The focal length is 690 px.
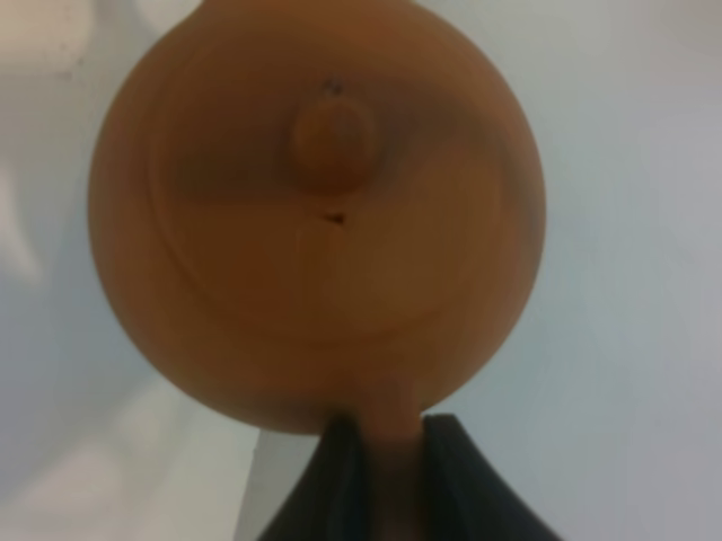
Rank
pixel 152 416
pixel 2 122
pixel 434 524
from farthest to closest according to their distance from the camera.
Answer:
pixel 152 416, pixel 2 122, pixel 434 524

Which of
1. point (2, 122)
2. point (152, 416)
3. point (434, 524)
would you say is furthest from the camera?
point (152, 416)

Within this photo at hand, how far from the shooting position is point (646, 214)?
34.3cm

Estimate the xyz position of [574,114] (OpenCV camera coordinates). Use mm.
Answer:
(100, -75, 327)

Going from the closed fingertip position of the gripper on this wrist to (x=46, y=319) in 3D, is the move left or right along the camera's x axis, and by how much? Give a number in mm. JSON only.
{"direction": "left", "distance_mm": 108}

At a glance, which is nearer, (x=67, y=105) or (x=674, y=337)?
(x=67, y=105)

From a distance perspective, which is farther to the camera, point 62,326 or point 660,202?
point 660,202

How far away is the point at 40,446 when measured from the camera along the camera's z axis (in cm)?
23.9

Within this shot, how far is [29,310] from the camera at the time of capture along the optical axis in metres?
0.226

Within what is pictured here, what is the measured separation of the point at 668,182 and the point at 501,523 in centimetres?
30.3

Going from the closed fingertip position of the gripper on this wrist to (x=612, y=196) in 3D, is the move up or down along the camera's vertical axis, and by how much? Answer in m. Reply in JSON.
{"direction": "up", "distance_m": 0.067}

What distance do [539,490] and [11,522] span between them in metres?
0.251

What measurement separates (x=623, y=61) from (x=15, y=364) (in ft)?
0.957

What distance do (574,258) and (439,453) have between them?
26.1 centimetres

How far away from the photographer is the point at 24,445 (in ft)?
0.767

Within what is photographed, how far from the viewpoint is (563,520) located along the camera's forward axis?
370 mm

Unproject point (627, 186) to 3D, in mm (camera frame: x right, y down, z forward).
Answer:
(129, -42, 338)

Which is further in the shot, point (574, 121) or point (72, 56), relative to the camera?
point (574, 121)

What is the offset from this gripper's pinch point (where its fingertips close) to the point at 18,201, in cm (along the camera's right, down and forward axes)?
(-10.8, -5.2, 9.2)

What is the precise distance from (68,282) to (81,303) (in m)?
0.010

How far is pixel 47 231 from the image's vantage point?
0.736ft

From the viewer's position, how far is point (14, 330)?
222mm

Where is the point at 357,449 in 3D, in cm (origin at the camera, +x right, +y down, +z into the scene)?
(-0.1, 2.7, 10.4)

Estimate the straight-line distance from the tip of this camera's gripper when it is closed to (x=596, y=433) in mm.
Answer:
276

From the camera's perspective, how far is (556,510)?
14.50 inches

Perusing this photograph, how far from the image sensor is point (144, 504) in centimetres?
27.7

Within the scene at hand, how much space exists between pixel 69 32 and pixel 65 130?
30 millimetres
